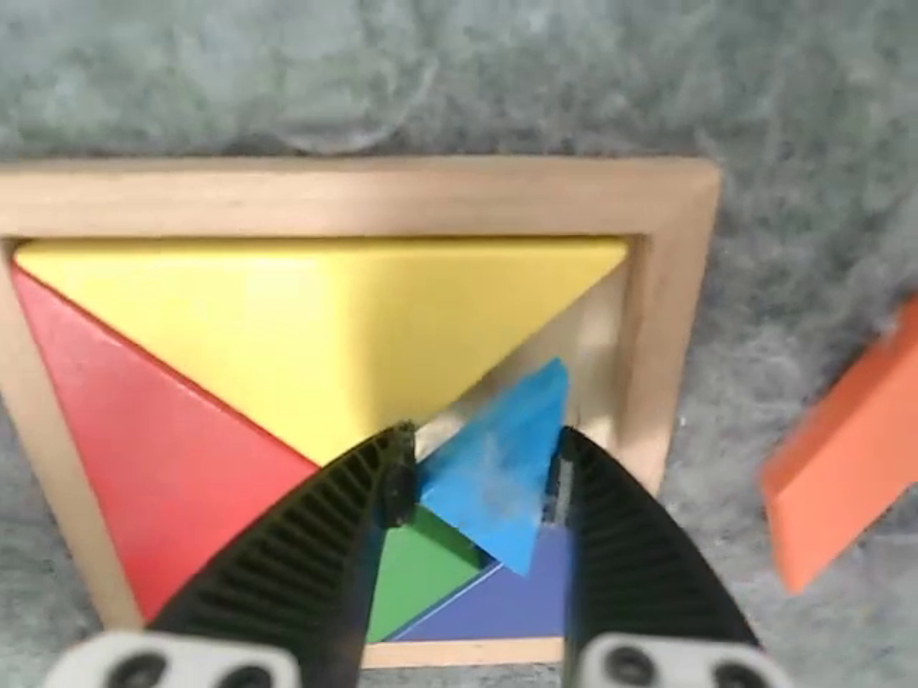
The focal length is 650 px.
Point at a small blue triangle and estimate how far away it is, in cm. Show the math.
Position in the image: (482, 480)
Edges: (441, 445), (548, 468)
Size in pixels = sqrt((548 - 441)**2 + (468 - 445)**2) = 109 px
Actual size ~ 1.9 cm
Distance = focal length * actual size / size in pixels = 650 * 1.9 / 109 = 11.3 cm
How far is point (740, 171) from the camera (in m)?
0.107
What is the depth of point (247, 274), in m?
0.103
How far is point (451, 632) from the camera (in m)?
0.155
